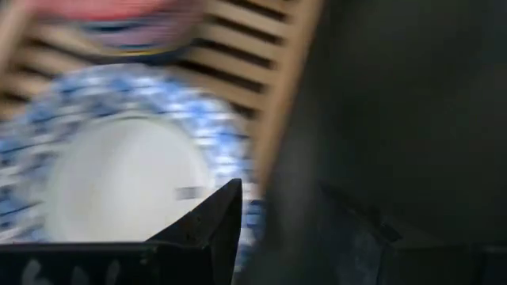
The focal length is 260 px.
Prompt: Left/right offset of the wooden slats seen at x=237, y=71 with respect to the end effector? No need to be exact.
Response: The side offset from the fingertips to the wooden slats seen at x=237, y=71 works out to 3 cm left.

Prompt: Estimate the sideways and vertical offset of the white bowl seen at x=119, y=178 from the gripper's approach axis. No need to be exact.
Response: To line the gripper up with the white bowl seen at x=119, y=178 in its own frame, it should move 13 cm left and 5 cm down.

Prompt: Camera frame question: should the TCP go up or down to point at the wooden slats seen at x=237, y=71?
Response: To aim directly at the wooden slats seen at x=237, y=71, the end effector must shift, in its own camera frame, up.

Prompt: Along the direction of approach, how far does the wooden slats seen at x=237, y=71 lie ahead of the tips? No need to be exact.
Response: Along the tool axis, the wooden slats seen at x=237, y=71 sit beyond the tool tip by 15 cm.

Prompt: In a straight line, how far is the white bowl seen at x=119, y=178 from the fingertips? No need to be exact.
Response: From the fingertips, the distance to the white bowl seen at x=119, y=178 comes to 17 cm.

